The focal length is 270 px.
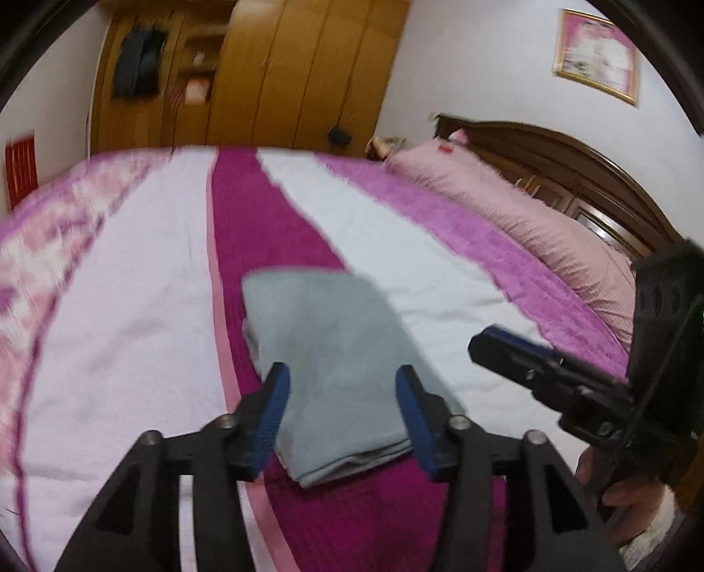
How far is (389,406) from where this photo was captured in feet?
0.58

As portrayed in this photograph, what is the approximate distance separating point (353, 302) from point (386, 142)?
1842 mm

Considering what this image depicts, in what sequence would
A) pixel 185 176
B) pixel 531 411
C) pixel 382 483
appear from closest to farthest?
pixel 382 483 < pixel 531 411 < pixel 185 176

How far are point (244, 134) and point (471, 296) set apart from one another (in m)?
2.39

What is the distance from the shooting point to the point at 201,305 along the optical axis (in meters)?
0.24

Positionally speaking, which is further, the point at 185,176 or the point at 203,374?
the point at 185,176

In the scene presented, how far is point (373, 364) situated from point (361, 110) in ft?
9.26

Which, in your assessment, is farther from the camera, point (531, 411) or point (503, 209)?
point (503, 209)

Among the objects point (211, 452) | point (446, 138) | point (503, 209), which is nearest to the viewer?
point (211, 452)

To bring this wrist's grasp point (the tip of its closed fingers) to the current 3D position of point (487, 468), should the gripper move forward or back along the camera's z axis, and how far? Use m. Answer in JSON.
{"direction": "back", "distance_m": 0.079}

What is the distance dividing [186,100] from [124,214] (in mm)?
2273

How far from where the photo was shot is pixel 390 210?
0.64 meters

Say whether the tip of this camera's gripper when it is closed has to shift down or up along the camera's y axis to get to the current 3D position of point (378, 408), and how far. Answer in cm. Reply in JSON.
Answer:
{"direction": "down", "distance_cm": 3.9}

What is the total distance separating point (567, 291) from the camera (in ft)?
1.80

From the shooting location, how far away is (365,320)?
0.23m

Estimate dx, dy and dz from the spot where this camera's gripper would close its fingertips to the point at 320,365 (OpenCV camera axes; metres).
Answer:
(-0.014, 0.012, 0.060)

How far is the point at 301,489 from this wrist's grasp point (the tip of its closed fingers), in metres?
0.09

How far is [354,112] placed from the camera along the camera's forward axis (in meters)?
2.21

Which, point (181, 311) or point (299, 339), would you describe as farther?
point (181, 311)

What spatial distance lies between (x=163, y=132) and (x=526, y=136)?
3.06 metres

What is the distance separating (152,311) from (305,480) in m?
0.20

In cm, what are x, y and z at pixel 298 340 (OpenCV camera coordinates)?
(-3.1, 3.0, 19.6)

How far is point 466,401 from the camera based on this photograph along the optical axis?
22.2 centimetres

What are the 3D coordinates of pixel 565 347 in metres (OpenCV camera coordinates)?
(0.393, 0.081, 0.343)

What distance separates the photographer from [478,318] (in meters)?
0.34

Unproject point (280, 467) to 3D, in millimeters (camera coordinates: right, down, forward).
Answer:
(-38, 106, 145)

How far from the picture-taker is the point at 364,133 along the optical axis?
240.4cm
